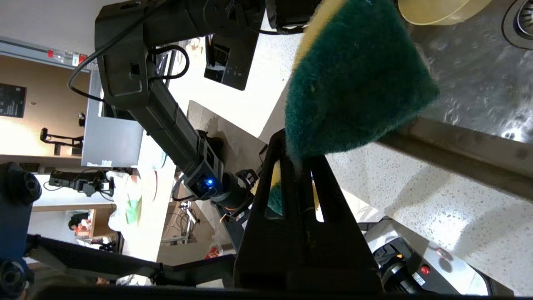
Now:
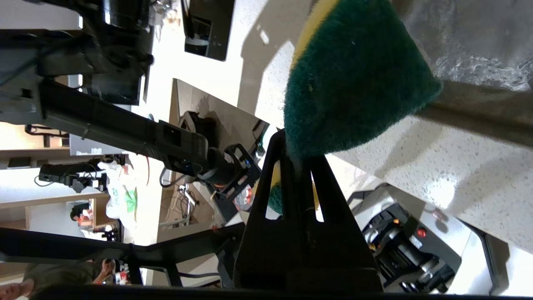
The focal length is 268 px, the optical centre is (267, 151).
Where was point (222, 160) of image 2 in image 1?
[236, 184]
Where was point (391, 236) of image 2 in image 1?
[394, 271]
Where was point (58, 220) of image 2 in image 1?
[55, 228]
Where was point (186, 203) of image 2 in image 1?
[187, 220]
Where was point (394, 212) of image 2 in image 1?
[397, 246]
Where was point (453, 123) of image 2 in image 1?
[459, 171]
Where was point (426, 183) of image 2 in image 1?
[433, 224]
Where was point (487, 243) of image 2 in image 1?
[492, 288]
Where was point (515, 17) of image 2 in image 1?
[517, 75]
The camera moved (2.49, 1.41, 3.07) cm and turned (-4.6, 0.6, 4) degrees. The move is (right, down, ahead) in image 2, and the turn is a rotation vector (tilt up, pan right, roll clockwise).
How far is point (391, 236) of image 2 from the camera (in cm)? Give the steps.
In image 1: (394, 271)
Lens distortion: small
Without the rotation = (394, 271) rotated by (4.6, -0.6, -4) degrees = (394, 237)
Disparity in x = 394 - 391 = 3 px, too small to triangulate
Estimated depth ≈ 102.7 cm
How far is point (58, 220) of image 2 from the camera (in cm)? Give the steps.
In image 1: (55, 228)
Lens distortion: small
Without the rotation = (55, 228) rotated by (4.6, -0.6, -4) degrees = (60, 220)
Disparity in x = 60 - 58 = 2 px, too small to triangulate
Estimated depth ≈ 417.2 cm
